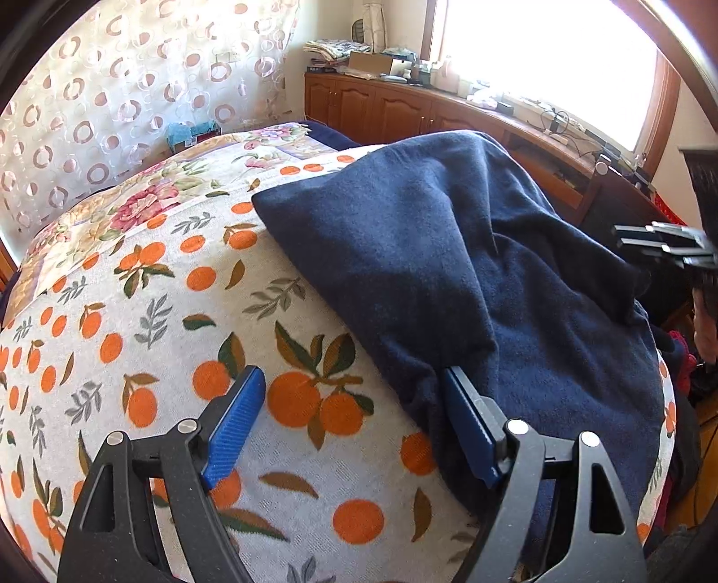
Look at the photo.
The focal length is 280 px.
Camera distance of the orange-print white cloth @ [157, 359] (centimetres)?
Looks like 12.3 cm.
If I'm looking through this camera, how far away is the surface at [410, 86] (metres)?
1.144 m from the camera.
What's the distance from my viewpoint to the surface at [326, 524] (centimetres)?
It's about 8.4 cm away.
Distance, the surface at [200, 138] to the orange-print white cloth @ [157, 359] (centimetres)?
Somewhere around 178.1 cm.
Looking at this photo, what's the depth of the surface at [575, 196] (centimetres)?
77.7 cm from the camera.
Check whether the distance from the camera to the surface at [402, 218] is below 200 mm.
Yes.
